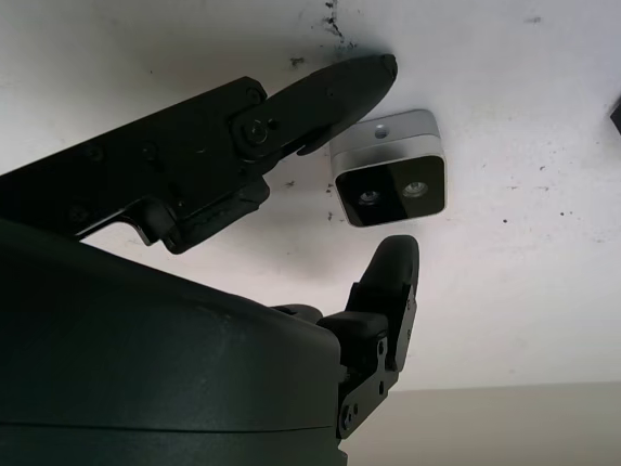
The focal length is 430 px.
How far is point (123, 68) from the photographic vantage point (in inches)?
5.30

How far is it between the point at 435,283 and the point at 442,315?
2.67 inches

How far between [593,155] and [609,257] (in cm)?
11.9

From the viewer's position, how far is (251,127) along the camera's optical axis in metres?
0.09

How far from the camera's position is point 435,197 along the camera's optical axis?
167 millimetres

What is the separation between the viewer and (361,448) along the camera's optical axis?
0.62 metres

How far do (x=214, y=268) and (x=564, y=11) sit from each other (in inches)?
8.22

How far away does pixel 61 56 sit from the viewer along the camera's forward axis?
0.427 ft

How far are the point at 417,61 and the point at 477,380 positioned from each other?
0.52 m

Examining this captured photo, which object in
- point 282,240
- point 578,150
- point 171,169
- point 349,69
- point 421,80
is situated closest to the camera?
point 171,169

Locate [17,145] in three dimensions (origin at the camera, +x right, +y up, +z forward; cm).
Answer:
(-11.3, 3.4, 16.1)

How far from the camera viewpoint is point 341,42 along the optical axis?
0.428 ft

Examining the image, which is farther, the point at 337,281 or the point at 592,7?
the point at 337,281

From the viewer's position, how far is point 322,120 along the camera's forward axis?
107mm

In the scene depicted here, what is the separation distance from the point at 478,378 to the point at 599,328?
19.1 centimetres

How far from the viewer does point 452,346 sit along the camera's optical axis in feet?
1.38

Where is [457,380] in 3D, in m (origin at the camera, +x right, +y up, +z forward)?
(0.190, -0.191, 0.551)

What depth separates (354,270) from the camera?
26.7 cm

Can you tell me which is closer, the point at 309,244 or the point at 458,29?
the point at 458,29

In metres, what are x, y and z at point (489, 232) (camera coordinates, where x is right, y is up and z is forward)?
(0.098, 0.000, 0.233)

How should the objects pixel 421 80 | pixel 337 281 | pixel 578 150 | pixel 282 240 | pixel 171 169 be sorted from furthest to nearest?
1. pixel 337 281
2. pixel 282 240
3. pixel 578 150
4. pixel 421 80
5. pixel 171 169

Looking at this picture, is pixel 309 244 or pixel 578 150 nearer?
pixel 578 150

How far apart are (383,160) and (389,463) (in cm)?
60.9
